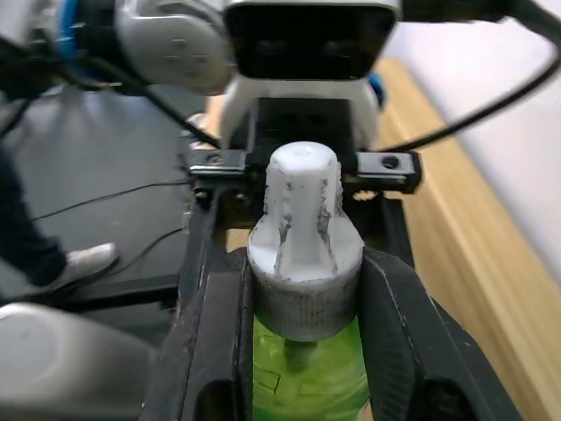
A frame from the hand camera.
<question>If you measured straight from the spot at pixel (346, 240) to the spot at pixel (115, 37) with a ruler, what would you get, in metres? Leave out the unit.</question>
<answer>0.18</answer>
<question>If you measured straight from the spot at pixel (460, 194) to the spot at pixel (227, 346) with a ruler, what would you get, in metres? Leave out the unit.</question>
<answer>0.34</answer>
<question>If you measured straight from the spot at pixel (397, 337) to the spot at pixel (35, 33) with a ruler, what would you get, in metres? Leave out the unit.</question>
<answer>0.24</answer>
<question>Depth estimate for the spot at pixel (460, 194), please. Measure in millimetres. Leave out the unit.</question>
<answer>359</answer>
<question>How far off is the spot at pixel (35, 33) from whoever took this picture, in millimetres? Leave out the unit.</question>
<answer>209</answer>
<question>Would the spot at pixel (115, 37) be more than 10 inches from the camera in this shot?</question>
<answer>no</answer>
